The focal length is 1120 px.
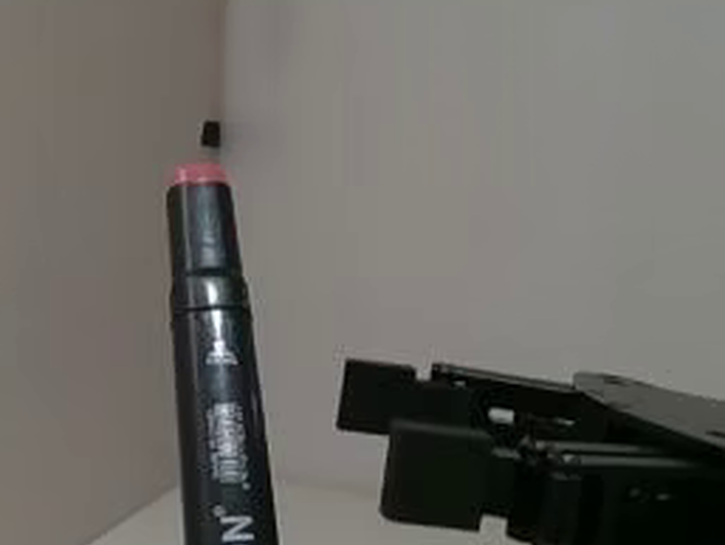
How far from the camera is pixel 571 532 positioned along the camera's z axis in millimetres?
215

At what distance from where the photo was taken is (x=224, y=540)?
16.0cm

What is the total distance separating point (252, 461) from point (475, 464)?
63mm

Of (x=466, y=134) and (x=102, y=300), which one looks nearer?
(x=102, y=300)

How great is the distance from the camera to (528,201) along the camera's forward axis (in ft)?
2.55

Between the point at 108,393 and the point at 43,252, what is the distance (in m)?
0.13

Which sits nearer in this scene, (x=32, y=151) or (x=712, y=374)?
(x=32, y=151)

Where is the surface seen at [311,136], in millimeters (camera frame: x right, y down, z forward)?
(-38, -97, 805)

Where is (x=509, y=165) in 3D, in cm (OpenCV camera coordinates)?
(9.7, -7.2, 77.6)

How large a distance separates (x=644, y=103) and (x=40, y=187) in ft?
1.28

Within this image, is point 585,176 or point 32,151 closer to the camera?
point 32,151

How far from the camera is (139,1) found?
2.288ft

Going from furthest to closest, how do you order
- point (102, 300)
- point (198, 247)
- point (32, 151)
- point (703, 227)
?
1. point (703, 227)
2. point (102, 300)
3. point (32, 151)
4. point (198, 247)

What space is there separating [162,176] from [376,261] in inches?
6.53

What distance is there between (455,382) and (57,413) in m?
0.40

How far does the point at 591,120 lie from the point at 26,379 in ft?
1.32

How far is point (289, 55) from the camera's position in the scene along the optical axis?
2.624ft

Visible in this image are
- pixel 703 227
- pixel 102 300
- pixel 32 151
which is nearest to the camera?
pixel 32 151

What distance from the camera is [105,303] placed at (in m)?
0.69

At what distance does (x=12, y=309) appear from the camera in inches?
23.20

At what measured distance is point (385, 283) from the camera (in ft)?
2.65

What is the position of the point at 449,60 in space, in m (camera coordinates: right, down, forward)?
(0.057, -0.143, 0.775)

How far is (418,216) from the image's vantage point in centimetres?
79.5
